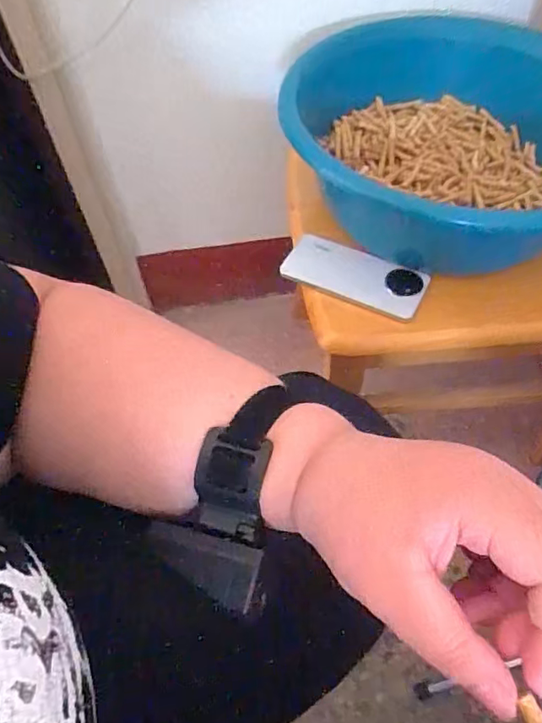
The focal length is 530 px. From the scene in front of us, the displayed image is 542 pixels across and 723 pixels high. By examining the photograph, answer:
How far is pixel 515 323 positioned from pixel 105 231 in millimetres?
769

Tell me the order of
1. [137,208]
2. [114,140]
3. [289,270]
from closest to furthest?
[289,270]
[114,140]
[137,208]

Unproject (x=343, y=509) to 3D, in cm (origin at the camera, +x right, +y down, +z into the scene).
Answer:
(3.2, 6.6, 23.3)

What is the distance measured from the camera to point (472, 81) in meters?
0.70

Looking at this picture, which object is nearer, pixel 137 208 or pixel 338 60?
pixel 338 60

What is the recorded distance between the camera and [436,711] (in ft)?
2.29

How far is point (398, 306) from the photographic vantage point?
58.7 cm

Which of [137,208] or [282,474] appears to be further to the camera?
[137,208]

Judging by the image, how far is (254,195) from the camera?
97.7cm

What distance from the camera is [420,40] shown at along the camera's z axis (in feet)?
2.15

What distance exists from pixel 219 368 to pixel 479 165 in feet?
1.81

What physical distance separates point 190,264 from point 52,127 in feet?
1.08

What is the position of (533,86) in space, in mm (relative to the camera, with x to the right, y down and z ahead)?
(333, -348, 662)

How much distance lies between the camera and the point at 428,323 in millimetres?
573

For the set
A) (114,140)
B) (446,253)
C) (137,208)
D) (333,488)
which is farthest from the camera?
(137,208)

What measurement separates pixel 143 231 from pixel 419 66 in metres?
0.57

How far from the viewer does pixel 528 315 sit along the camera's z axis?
1.886 ft

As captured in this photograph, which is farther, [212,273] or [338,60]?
[212,273]

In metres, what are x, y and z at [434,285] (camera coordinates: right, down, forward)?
(0.188, -0.087, 0.599)

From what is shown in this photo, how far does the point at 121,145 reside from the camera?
0.92m

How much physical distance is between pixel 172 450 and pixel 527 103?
67.7cm

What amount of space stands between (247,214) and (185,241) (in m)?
0.14

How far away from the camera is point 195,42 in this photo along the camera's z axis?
35.67 inches
